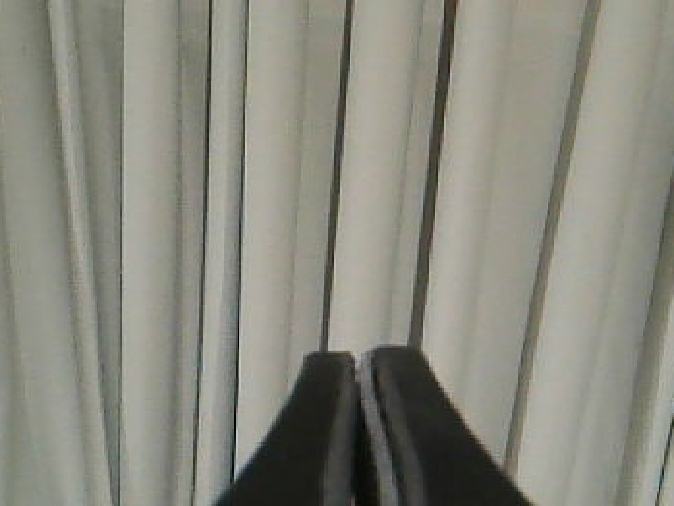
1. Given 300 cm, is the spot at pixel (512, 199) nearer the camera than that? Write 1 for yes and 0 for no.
1
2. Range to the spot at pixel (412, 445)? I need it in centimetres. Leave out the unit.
9.2
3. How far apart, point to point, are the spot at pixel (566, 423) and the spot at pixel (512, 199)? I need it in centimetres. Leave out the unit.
29.5
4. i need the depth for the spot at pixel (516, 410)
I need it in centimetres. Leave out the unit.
119.8
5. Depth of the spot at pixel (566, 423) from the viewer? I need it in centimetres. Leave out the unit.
118.7
